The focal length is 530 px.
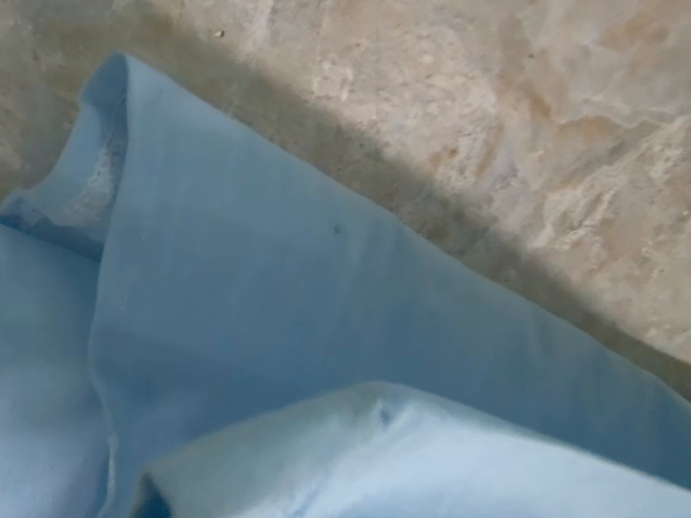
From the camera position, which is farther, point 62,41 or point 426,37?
point 426,37

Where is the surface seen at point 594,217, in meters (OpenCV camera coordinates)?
(0.092, -0.015, 0.256)

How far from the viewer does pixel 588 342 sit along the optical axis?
25.5cm

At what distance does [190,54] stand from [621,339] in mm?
221

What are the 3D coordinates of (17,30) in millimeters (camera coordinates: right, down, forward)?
(-83, -56, 120)

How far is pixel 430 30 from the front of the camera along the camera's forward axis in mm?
195

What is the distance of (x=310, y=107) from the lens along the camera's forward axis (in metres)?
0.17

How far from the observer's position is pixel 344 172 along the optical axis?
0.607ft

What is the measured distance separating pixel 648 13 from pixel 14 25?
0.770 ft

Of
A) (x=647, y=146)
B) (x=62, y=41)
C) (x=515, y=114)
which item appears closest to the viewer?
(x=62, y=41)

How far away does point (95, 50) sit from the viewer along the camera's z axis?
0.434 ft

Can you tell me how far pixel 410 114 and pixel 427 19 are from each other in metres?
0.03

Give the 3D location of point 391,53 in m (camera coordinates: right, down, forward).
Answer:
(0.012, -0.062, 0.188)

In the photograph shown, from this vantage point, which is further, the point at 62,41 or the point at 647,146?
the point at 647,146

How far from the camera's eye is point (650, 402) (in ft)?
0.92

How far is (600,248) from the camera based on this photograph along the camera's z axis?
26.2 centimetres

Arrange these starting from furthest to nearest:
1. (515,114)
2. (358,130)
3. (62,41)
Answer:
1. (515,114)
2. (358,130)
3. (62,41)

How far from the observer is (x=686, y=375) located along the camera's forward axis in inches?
12.26

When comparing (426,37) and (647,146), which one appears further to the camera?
(647,146)

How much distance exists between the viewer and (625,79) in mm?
252

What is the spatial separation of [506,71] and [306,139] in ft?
0.27

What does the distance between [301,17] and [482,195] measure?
0.09 metres

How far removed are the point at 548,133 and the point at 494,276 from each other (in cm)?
5.3
